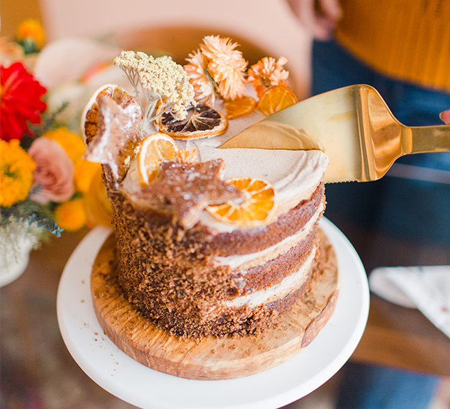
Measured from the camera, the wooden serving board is 0.397 m away.
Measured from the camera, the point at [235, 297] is 0.386 m away.
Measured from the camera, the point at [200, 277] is 0.368 m away.
